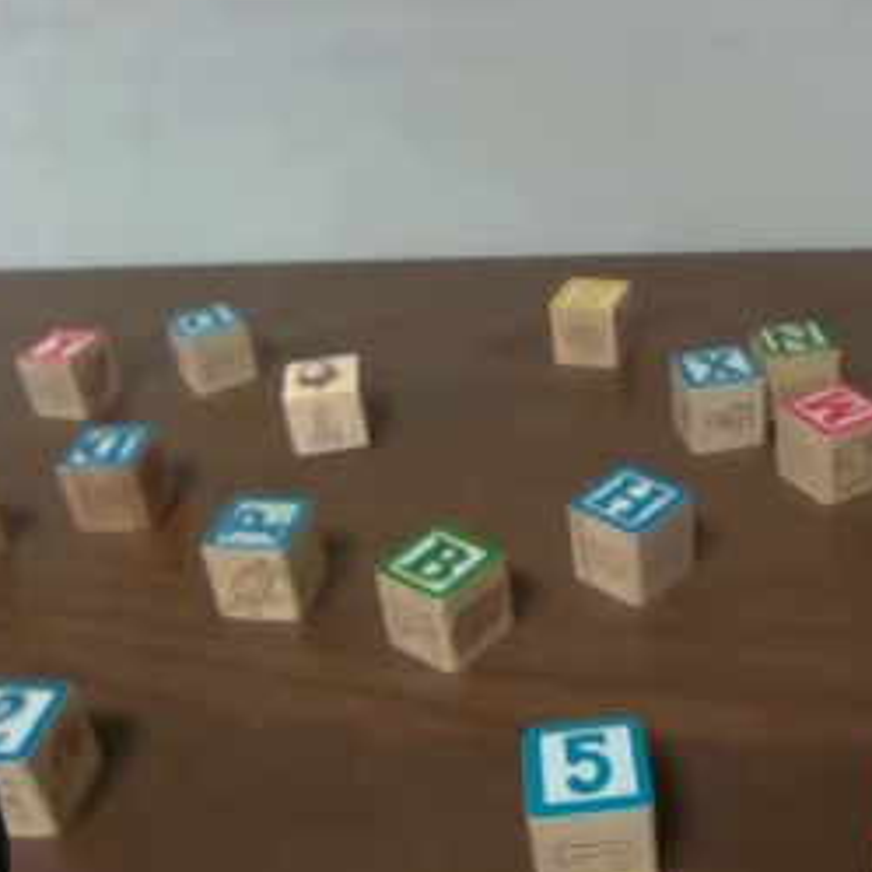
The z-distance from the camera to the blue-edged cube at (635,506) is 15 in.
